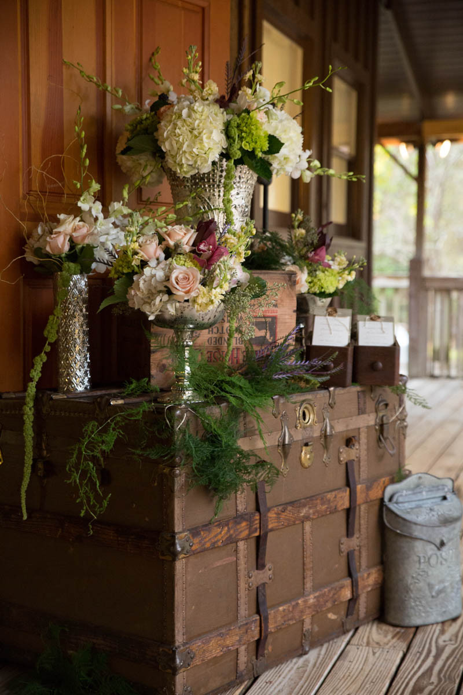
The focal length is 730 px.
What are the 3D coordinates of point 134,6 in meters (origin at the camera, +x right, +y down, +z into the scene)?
(-0.33, -1.15, 2.44)

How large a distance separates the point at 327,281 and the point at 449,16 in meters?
4.01

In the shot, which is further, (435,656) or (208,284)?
(435,656)

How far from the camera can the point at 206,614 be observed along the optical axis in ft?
6.31

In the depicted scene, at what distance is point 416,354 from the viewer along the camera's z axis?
7.89 meters

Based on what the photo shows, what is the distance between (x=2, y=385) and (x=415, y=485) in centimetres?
149

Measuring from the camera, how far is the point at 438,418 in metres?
5.73

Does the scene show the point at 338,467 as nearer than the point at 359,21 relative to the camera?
Yes

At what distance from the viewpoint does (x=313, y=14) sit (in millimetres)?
3789

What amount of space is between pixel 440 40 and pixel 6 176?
16.4 feet

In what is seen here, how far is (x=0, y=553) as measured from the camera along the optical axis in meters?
2.17

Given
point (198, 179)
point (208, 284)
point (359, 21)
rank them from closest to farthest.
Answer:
point (208, 284) → point (198, 179) → point (359, 21)

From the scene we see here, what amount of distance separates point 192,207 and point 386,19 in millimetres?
4105

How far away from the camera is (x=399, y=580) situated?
2.50 metres

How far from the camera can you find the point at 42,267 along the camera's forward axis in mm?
2176

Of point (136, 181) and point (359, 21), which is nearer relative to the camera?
point (136, 181)

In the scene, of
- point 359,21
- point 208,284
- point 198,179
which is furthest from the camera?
point 359,21

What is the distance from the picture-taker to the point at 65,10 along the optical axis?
2.28 m

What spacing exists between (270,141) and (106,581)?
136 cm

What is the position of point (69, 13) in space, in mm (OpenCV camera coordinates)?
(-511, -1056, 2293)

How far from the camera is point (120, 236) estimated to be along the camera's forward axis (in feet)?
7.06

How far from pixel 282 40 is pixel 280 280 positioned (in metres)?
1.88

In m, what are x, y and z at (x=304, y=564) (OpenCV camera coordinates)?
(0.23, 0.67, 2.26)
